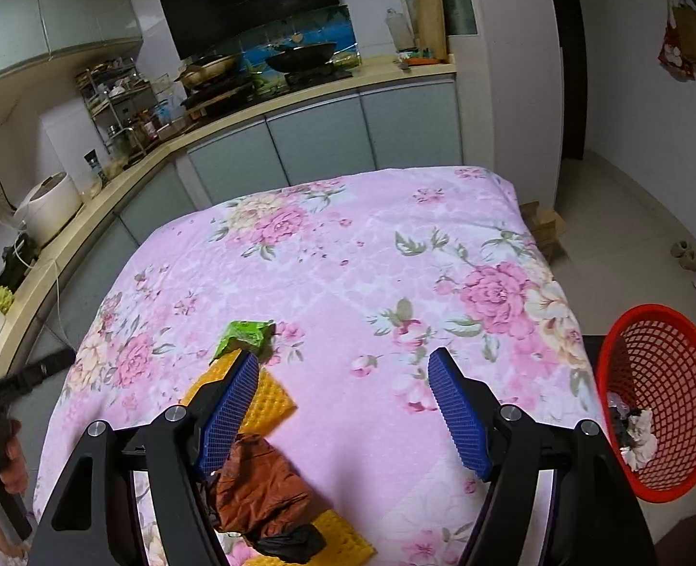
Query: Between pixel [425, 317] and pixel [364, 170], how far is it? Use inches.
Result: Roughly 40.9 in
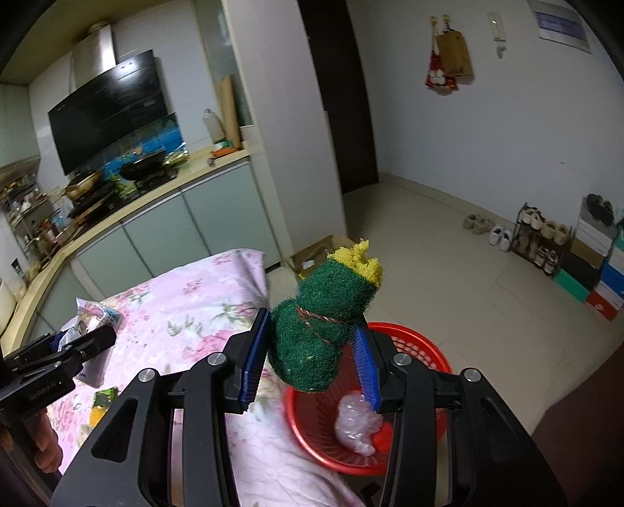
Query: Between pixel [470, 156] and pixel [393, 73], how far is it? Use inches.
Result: Roughly 36.8 in
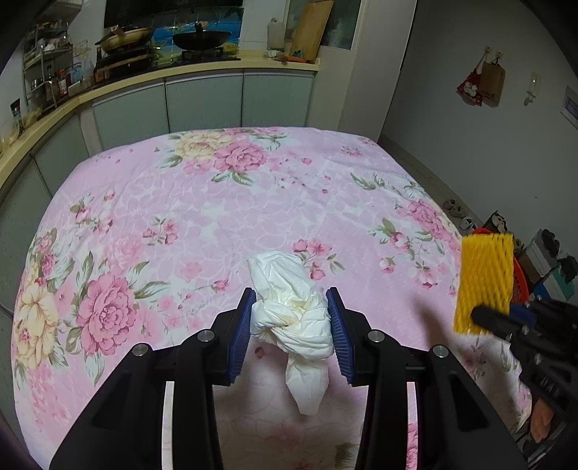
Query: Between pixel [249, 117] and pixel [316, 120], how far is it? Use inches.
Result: Roughly 14.1 in
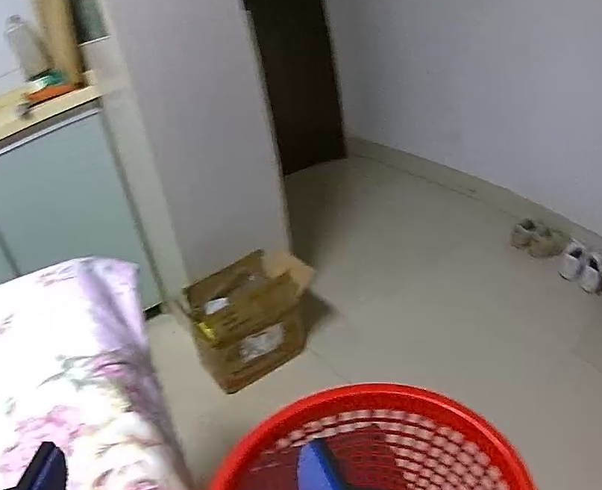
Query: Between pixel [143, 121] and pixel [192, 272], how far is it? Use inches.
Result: Roughly 16.2 in
